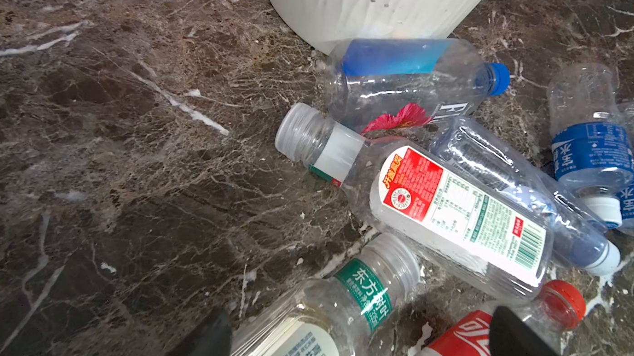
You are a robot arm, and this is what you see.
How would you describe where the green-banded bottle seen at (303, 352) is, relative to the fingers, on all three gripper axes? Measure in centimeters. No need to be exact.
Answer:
left: 3; down: 7; forward: 3
